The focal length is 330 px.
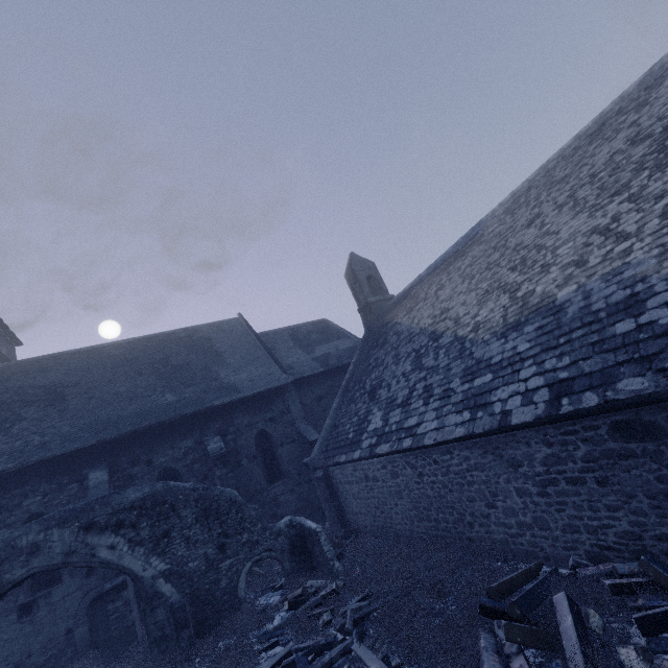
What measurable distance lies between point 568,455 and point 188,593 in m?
10.4

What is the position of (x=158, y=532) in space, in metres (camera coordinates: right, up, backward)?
(-5.11, -5.78, -9.71)

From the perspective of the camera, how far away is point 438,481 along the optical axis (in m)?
8.59

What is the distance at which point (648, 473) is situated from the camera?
4812 mm

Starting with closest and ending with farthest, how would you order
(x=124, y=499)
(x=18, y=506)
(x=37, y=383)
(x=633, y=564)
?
(x=633, y=564), (x=124, y=499), (x=18, y=506), (x=37, y=383)

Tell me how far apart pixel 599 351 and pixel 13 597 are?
59.5 ft

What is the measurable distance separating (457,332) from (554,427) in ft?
14.5

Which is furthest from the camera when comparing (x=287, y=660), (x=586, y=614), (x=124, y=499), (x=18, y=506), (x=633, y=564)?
(x=18, y=506)

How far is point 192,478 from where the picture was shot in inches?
570

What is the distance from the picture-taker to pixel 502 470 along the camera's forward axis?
6891 mm

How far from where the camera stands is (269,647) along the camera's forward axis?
775cm

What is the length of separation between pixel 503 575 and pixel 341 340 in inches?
663

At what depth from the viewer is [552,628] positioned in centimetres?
472

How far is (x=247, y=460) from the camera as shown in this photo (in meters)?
15.7

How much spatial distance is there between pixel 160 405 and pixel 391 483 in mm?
11191

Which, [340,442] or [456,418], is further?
[340,442]

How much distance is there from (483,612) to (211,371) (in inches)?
618

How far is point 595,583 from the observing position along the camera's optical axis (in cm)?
518

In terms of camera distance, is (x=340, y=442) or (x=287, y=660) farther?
(x=340, y=442)

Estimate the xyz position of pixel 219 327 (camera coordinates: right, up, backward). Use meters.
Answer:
(-7.43, 0.44, -21.72)

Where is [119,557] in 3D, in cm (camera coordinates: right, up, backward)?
(-593, -619, -923)

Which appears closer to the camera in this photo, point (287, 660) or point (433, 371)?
point (287, 660)

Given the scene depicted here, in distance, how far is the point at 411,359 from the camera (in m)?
11.8
